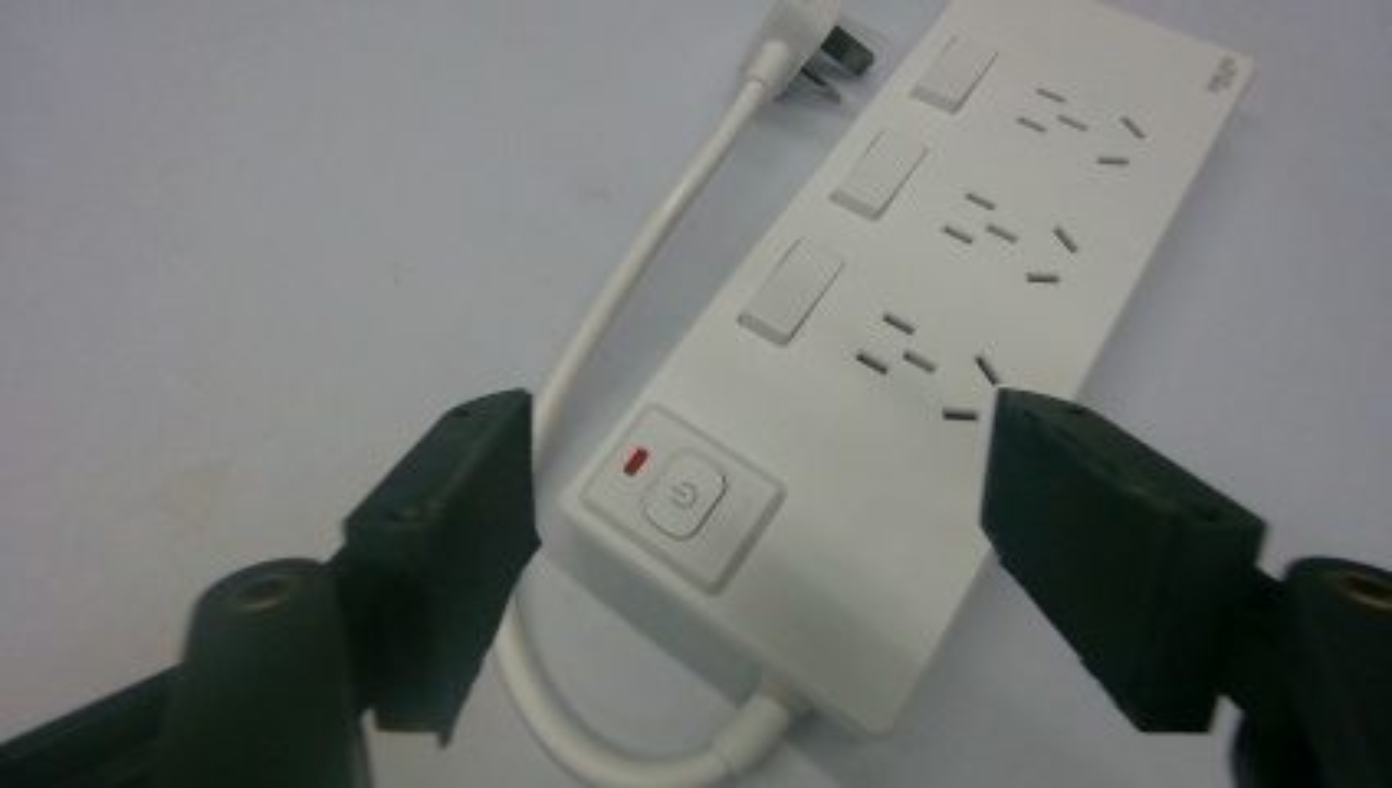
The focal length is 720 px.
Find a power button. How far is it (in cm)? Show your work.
Pixel: (684, 494)
Opposite edges: (657, 528), (708, 464)
Apparent size = sqrt((708 - 657)^2 + (528 - 464)^2) = 82 px
Actual size: about 1.8 cm
Distance from the camera = focal length * actual size / apparent size = 720 * 1.8 / 82 = 15.8 cm
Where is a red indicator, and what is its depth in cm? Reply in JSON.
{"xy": [635, 464], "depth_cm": 16.1}
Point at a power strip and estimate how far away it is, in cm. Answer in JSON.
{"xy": [970, 310], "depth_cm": 17.3}
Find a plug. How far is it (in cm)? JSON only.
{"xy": [802, 57], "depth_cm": 21.4}
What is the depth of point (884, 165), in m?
0.191
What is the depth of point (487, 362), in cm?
20.4
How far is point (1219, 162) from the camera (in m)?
0.216
